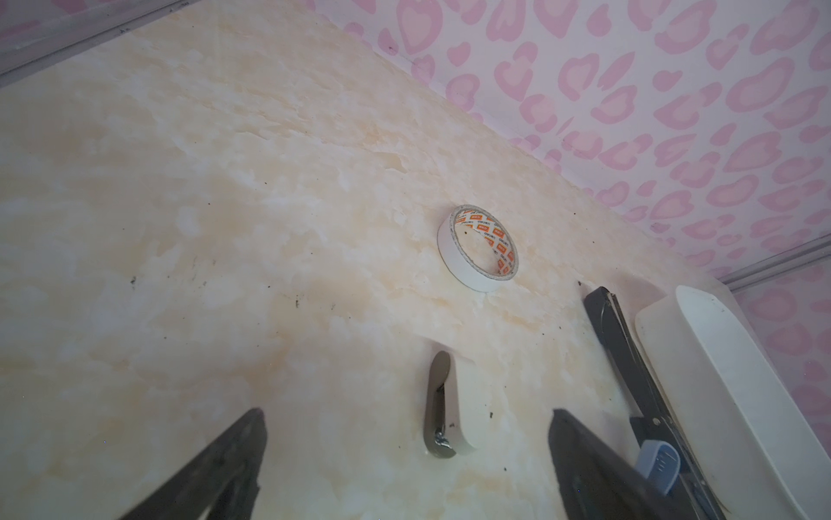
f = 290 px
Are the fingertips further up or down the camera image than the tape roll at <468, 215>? down
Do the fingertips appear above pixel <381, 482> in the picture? yes
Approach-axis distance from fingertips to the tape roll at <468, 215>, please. 26.0 centimeters
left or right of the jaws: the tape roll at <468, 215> right
